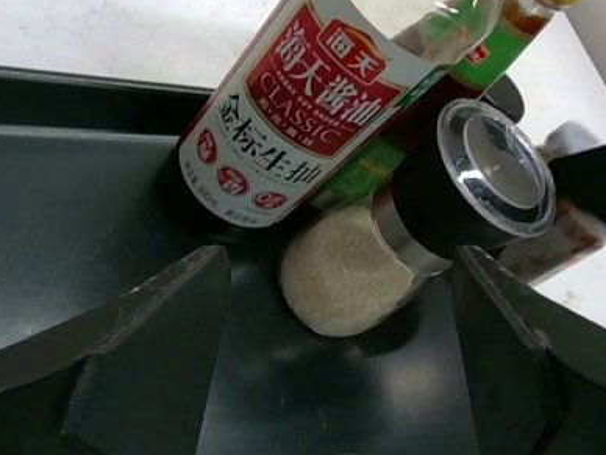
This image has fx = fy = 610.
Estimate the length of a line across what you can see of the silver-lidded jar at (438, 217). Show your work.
Physical size ≈ 13.6 cm
Edges: (309, 328), (529, 140)
Size in pixels = √((529 - 309)² + (328 - 140)²) = 289 px
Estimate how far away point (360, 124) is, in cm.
22.8
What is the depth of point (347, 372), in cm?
31.0
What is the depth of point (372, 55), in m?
0.201
